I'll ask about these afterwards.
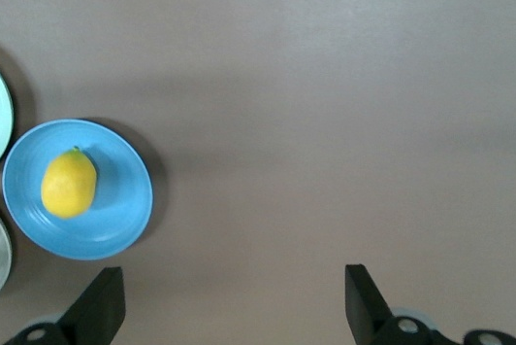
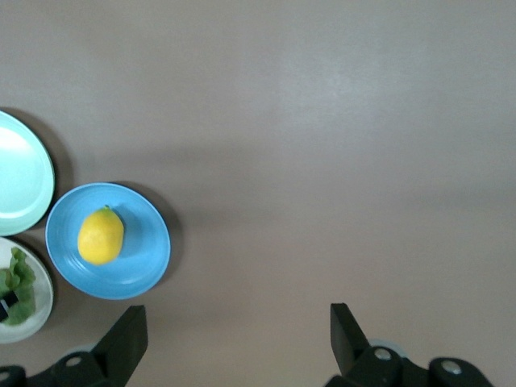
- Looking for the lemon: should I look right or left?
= left
